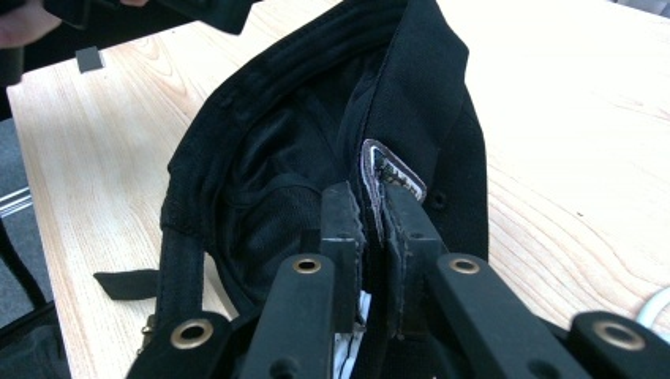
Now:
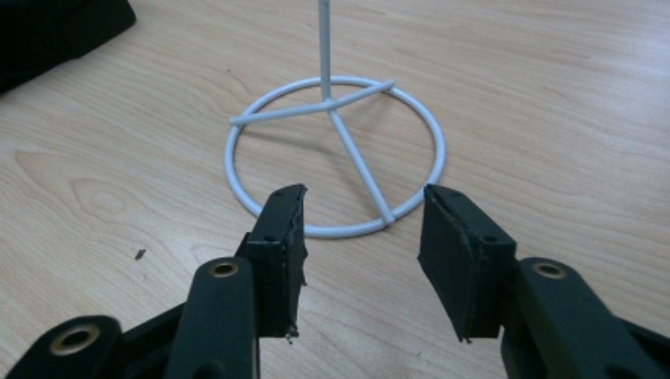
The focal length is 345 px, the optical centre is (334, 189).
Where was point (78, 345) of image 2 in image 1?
on the gripper
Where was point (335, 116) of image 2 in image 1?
out of view
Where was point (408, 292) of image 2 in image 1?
out of view
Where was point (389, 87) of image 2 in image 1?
out of view
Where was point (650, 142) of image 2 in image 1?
out of view
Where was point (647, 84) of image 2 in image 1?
out of view
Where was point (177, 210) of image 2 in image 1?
out of view
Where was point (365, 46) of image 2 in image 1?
out of view
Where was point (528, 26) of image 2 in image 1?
out of view
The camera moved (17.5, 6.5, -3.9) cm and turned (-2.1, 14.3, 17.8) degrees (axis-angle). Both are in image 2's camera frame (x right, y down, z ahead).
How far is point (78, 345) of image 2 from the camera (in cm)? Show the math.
Same point in image 1: it moves with the camera, so can't triangulate
Estimated depth ~ 5.4 cm
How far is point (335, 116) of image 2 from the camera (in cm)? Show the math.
Same point in image 1: out of view, so can't triangulate
Estimated depth ~ 19.9 cm
